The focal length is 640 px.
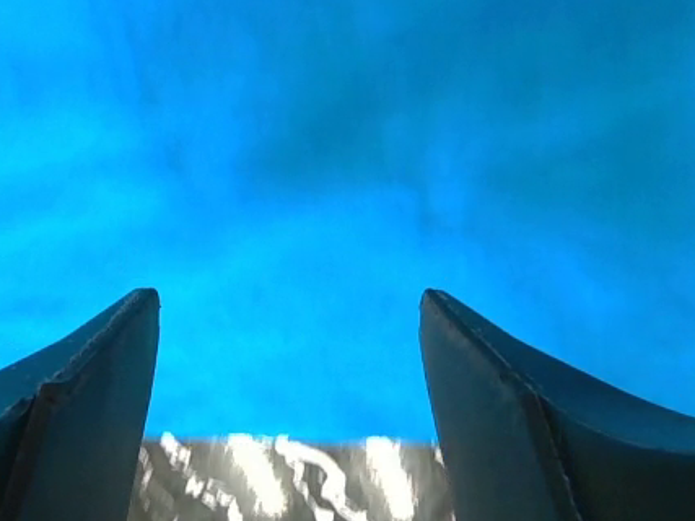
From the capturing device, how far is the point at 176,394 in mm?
225

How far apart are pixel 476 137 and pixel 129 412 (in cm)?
9.8

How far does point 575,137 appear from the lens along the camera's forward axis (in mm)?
148

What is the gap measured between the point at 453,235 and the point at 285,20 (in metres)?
0.07

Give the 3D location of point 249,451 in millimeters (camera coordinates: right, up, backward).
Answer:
(-37, -71, -238)

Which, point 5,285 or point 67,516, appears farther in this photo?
point 5,285

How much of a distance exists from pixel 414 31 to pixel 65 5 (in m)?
0.09

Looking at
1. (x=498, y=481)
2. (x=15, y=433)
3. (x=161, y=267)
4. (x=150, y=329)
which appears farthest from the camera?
(x=161, y=267)

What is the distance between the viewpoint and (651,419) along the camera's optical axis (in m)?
0.08

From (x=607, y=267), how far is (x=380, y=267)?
0.06 metres

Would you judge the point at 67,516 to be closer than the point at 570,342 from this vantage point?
Yes

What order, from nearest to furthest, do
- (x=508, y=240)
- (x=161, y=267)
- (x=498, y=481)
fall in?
(x=498, y=481) < (x=508, y=240) < (x=161, y=267)

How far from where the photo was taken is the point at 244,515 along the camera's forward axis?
26.3 centimetres

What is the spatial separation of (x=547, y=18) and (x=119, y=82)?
0.341 ft

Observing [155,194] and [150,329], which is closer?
[150,329]

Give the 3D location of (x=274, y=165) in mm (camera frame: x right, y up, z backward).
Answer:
(-19, 25, -165)

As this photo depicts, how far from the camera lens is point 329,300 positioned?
7.44 inches

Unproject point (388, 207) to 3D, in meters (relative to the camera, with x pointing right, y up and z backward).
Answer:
(0.010, 0.014, -0.167)

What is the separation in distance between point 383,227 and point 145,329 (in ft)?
0.22

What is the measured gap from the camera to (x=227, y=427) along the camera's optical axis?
231mm

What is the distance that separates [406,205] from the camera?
166 millimetres

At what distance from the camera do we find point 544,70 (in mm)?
141

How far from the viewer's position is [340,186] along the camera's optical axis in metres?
0.17
